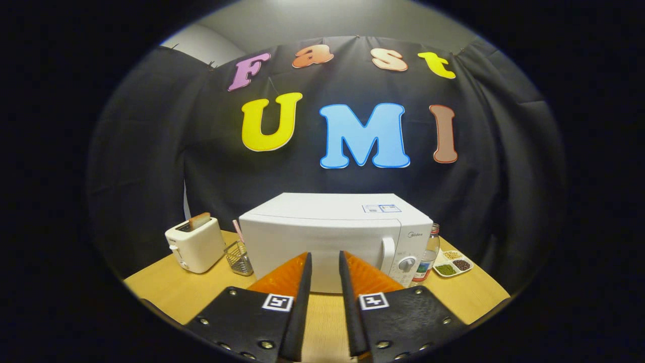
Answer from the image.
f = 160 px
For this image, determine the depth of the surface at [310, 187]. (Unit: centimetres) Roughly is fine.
about 66 cm

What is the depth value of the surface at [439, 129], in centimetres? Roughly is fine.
about 53 cm

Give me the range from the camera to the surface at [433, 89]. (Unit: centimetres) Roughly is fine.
about 51 cm

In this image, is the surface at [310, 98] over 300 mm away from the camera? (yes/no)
yes

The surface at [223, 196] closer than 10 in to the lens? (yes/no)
no

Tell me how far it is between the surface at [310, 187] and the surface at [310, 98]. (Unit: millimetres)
about 451 mm

